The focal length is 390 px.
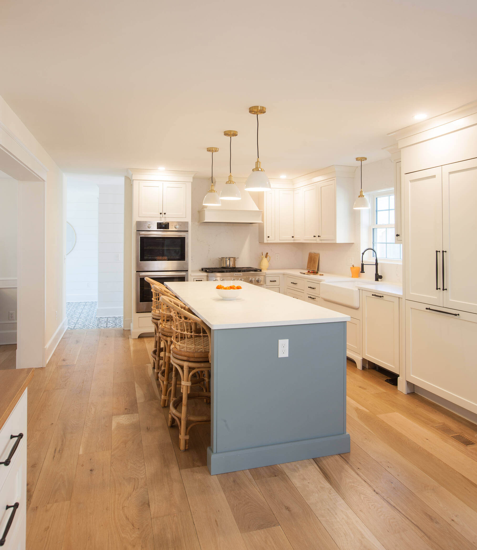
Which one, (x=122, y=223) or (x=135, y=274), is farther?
(x=122, y=223)

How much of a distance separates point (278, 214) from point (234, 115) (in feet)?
10.5

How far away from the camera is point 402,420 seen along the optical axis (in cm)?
295

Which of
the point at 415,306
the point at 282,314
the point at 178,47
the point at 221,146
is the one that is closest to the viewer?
the point at 178,47

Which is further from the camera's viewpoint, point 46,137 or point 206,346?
point 46,137

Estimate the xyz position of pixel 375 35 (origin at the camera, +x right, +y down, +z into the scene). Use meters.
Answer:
(0.68, -1.19, 1.93)

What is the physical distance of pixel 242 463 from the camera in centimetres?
229

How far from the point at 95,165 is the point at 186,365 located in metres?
3.79

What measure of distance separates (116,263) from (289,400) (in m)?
5.84

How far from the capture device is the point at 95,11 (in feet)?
5.72

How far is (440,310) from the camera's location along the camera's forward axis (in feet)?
10.2

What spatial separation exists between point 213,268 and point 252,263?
0.78m

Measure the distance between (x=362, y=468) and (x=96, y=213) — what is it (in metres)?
7.77

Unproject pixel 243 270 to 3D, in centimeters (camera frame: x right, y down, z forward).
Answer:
(8, -7, 594)

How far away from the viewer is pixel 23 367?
14.0ft

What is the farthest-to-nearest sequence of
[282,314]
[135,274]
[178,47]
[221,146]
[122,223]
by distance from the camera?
[122,223]
[135,274]
[221,146]
[282,314]
[178,47]

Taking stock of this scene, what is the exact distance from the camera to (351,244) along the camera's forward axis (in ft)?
17.5

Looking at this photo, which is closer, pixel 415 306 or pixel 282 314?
pixel 282 314

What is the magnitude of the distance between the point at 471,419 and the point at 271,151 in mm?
3136

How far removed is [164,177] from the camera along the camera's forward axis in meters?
5.57

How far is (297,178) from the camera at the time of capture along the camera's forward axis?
239 inches

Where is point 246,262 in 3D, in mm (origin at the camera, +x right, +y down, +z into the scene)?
(126, -216, 6488)

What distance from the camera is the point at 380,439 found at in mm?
2639
